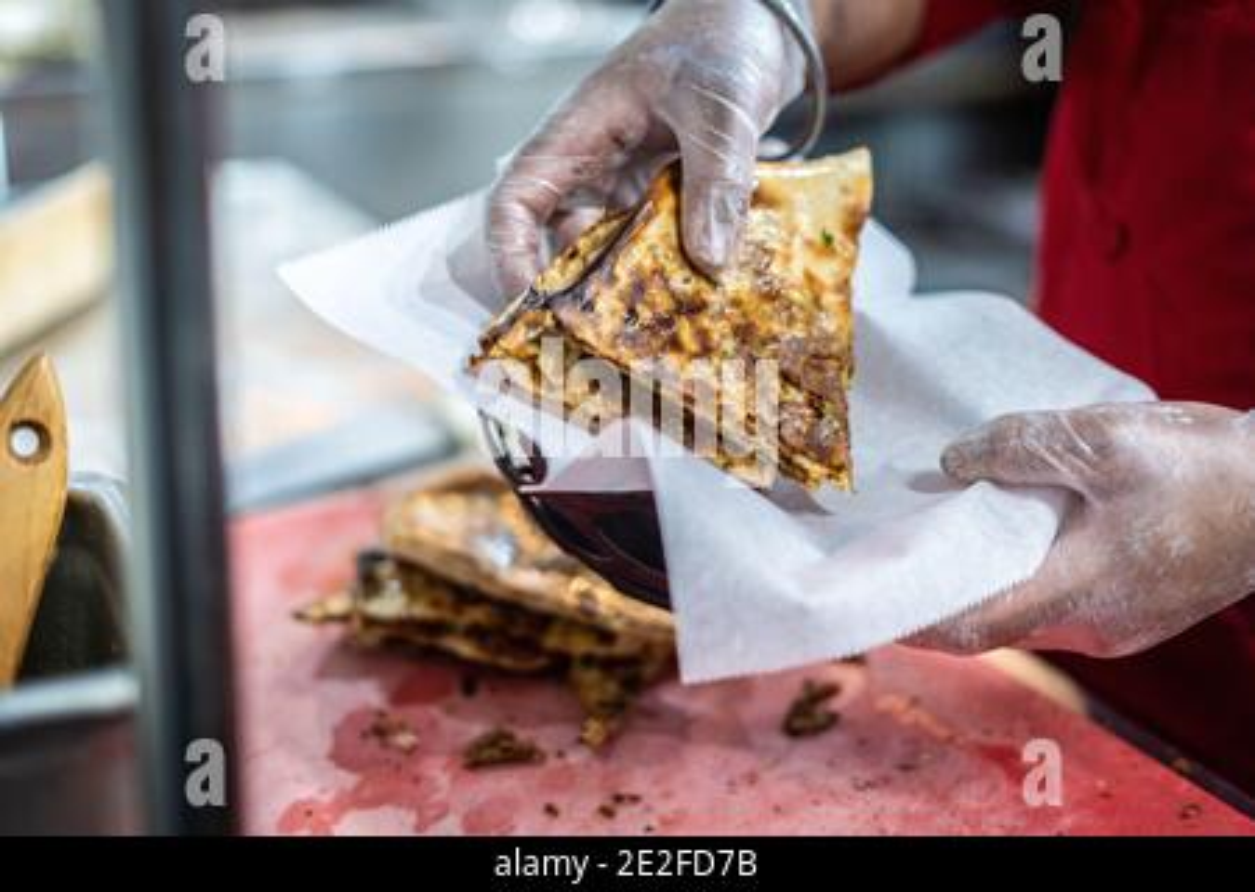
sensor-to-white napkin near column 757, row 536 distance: 82.0 centimetres
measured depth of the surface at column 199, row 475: 61.3 centimetres
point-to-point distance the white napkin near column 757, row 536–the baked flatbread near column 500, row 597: 23.2 centimetres
